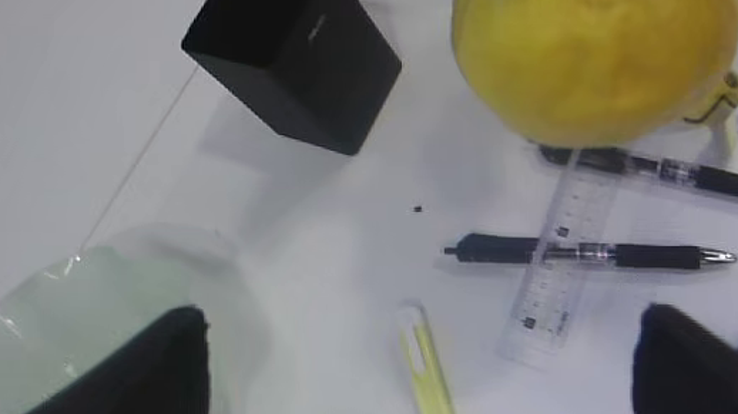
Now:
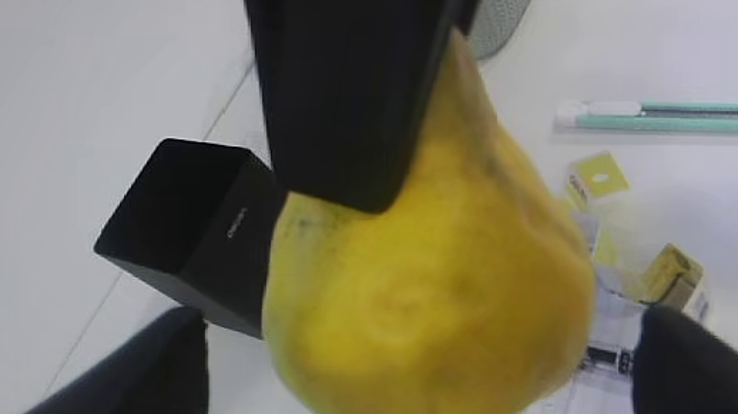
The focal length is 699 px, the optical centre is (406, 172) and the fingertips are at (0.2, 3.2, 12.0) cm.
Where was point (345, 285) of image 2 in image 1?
out of view
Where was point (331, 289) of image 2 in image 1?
out of view
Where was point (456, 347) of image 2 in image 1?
[642, 40]
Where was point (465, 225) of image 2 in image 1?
out of view
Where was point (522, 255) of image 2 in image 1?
out of view
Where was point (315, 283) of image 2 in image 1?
out of view
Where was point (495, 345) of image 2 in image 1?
[673, 41]
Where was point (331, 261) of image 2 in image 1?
out of view
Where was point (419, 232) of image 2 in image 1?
out of view
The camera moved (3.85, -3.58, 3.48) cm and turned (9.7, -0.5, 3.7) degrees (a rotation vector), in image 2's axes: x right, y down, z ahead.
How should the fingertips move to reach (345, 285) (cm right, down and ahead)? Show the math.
In image 1: out of view, so can't triangulate
Depth by eye ≈ 11.1 cm
Right of the camera = (x - centre x) × depth / focal length = (345 - 406) × 11.1 / 699 = -1.0 cm
Down from the camera = (y - centre y) × depth / focal length = (285 - 172) × 11.1 / 699 = 1.8 cm
From the fingertips = (right, down, depth) - fingertips = (-1.0, 1.8, 11.1) - (0.2, 3.2, 12.0) = (-1.2, -1.4, -0.9) cm
Is that point where the fingertips would close? maybe
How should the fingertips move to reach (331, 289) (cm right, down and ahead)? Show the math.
In image 1: out of view, so can't triangulate
Depth by eye ≈ 11.2 cm
Right of the camera = (x - centre x) × depth / focal length = (331 - 406) × 11.2 / 699 = -1.2 cm
Down from the camera = (y - centre y) × depth / focal length = (289 - 172) × 11.2 / 699 = 1.9 cm
From the fingertips = (right, down, depth) - fingertips = (-1.2, 1.9, 11.2) - (0.2, 3.2, 12.0) = (-1.4, -1.3, -0.8) cm
Is that point where the fingertips would close? maybe
